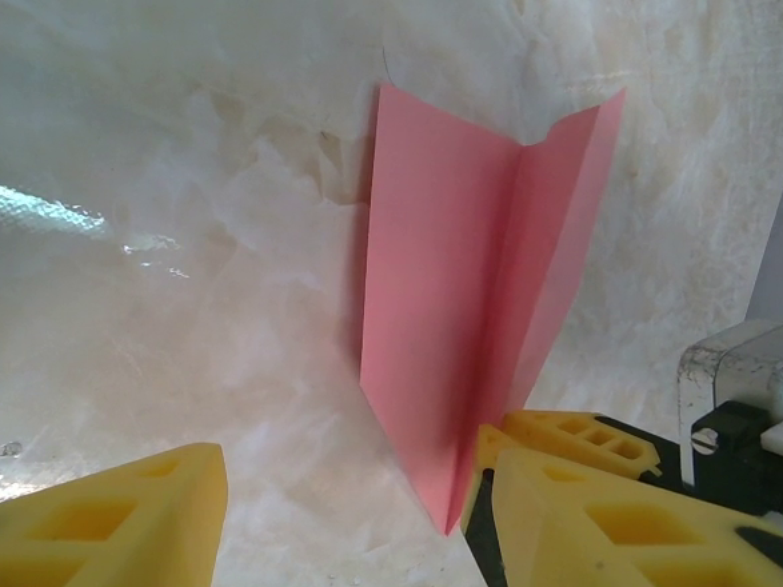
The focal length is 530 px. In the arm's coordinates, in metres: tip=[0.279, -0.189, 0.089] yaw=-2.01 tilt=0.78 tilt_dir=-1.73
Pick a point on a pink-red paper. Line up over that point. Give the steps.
Pink-red paper: pixel (482, 220)
Where the gripper would land: (174, 349)
Error right in the picture: about 0.137 m
Error up in the picture: about 0.023 m
Picture right, in the arm's axes = (cos(yaw), sin(yaw)) = (cos(-2.01), sin(-2.01)) = (-0.425, -0.905)
Picture up, in the arm's axes = (-sin(yaw), cos(yaw)) = (0.905, -0.425)
Move = error right * picture right + error up * picture up = 0.137 * (-0.425, -0.905) + 0.023 * (0.905, -0.425) = (-0.037, -0.134) m
New position = tip + move = (0.279, -0.189) + (-0.037, -0.134) = (0.242, -0.323) m
Distance to move = sqrt((-0.037)^2 + (-0.134)^2) = 0.139 m
Lined up to begin with (within 0.02 m)? 0.139 >= 0.02, so no
